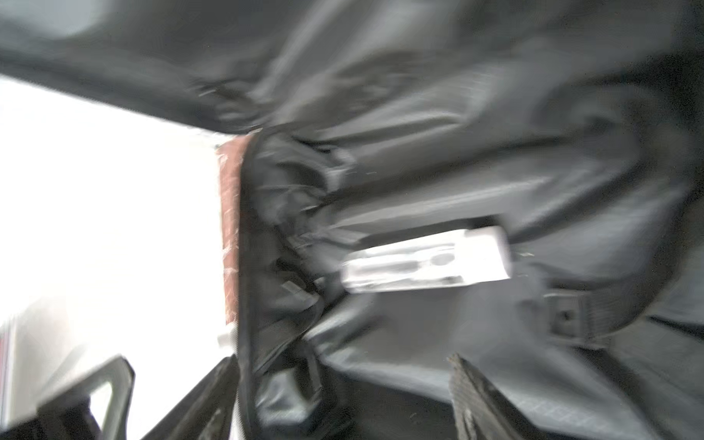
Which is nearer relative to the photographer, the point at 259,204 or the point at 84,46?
the point at 84,46

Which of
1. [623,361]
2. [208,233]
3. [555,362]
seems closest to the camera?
[623,361]

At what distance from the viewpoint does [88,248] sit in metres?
0.495

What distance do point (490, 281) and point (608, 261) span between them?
69 millimetres

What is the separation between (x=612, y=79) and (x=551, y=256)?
9.7 cm

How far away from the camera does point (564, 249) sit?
168 millimetres

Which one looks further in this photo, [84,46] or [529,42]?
[84,46]

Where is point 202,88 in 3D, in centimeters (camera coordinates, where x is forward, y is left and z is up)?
(25.1, 14.8, 12.1)

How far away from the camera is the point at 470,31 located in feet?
0.521

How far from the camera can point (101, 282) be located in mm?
504

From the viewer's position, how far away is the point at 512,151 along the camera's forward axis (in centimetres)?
18.5

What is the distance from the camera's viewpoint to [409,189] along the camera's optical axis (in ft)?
0.779

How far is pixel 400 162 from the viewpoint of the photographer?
0.859 feet

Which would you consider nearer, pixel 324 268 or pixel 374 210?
pixel 374 210

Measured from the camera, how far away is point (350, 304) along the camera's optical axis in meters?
0.288

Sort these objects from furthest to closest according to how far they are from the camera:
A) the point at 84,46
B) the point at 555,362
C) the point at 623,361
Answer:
the point at 84,46, the point at 555,362, the point at 623,361

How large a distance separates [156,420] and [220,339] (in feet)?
0.604

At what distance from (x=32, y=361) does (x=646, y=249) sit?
795 millimetres

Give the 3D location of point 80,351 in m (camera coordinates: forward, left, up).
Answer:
(0.473, 0.521, -0.235)

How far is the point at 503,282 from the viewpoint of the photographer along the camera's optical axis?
0.650ft

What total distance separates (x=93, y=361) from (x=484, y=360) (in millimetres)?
686

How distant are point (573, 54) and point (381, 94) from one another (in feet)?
0.389

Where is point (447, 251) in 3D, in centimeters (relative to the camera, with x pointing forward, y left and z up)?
(20.0, -7.1, -2.2)
